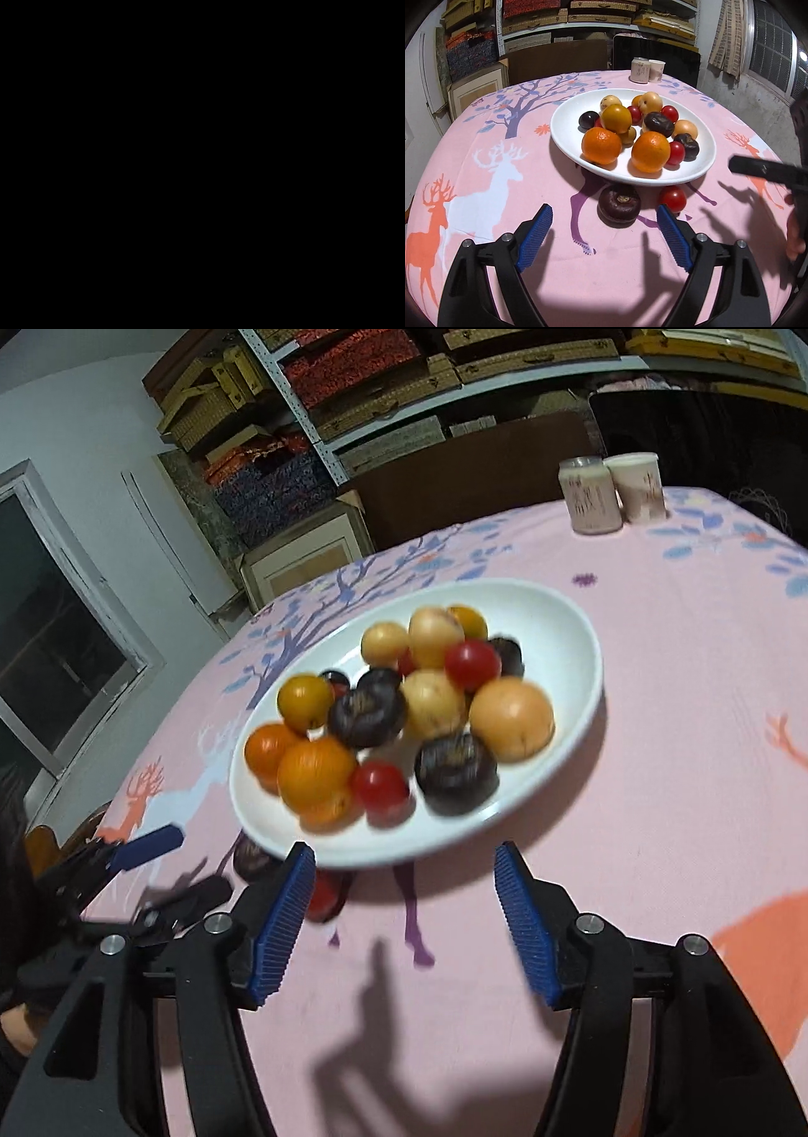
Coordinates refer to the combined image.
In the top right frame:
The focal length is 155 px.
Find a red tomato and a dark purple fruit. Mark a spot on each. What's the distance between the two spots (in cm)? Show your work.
Red tomato: at (673, 198), depth ≈ 13.9 cm
Dark purple fruit: at (619, 204), depth ≈ 13.9 cm
Gap across the image ≈ 5.4 cm
Depth gap = 13.9 - 13.9 = 0.0 cm
Straight-line distance = sqrt(gap across the image^2 + depth gap^2) = sqrt(5.4^2 + 0.0^2) = 5.4 cm
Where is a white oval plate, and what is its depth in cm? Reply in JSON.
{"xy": [566, 120], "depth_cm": 23.3}
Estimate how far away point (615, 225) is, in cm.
14.4
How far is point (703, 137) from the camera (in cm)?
21.6
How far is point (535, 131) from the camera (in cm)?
24.4
